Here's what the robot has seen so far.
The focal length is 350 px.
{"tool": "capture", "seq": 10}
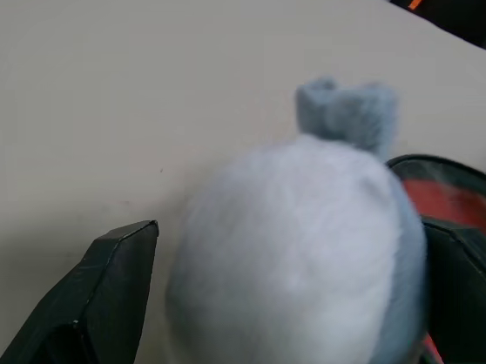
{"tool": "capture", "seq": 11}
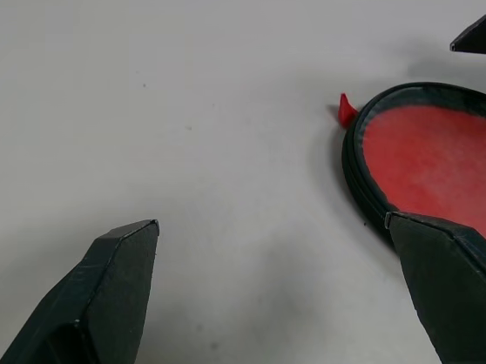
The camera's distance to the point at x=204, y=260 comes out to 0.154 metres.
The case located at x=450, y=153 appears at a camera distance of 0.208 metres.
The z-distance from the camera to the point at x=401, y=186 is 0.182 metres.
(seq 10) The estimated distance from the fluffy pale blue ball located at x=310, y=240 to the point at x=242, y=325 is 0.021 metres.
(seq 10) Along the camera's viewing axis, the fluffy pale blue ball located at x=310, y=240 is 0.065 metres out.
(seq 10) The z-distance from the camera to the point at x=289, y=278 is 0.064 metres.
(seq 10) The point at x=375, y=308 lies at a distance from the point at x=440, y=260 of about 0.024 metres.
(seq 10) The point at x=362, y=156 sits 0.076 metres from the camera.
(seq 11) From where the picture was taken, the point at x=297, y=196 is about 0.186 metres away.
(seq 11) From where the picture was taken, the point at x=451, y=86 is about 0.236 metres away.
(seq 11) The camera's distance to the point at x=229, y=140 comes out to 0.204 metres.
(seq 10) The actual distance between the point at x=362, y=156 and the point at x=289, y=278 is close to 0.032 metres.
